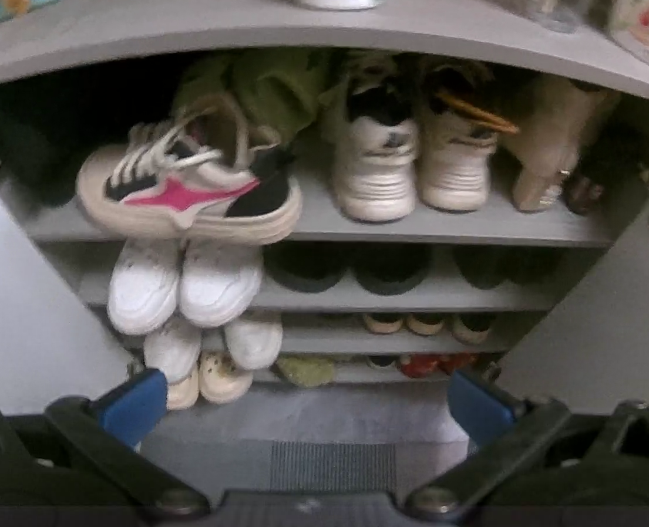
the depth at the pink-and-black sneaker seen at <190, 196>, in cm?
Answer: The camera is 40.2 cm from the pink-and-black sneaker seen at <190, 196>.
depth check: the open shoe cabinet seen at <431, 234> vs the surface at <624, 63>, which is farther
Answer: The open shoe cabinet seen at <431, 234>.
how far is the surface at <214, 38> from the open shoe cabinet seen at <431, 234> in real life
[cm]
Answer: Around 30.1 cm.
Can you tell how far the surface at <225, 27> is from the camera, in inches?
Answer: It's about 10.7 in away.
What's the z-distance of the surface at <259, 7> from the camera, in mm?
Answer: Estimated at 288 mm.
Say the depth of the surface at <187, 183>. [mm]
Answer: Somewhere near 396 mm.
